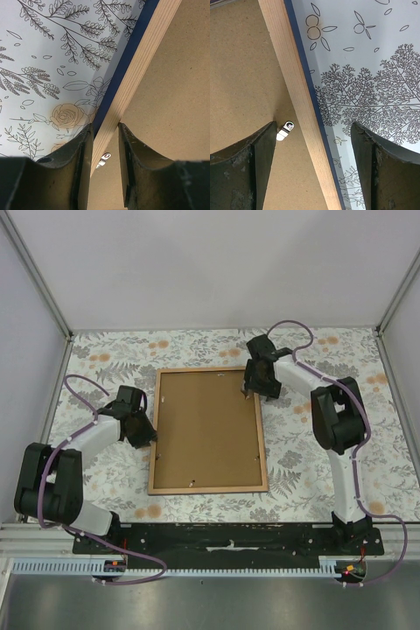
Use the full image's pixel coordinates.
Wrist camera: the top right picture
Relative to the end effector, the rail at x=288, y=57 falls on the left.
The z-distance from the camera to the metal turn clip at x=285, y=130 is 154 millimeters.
The rail at x=288, y=57 appears at a camera distance of 113 millimeters.
To line the gripper up with the metal turn clip at x=285, y=130, it needs to move 25 millimeters left.
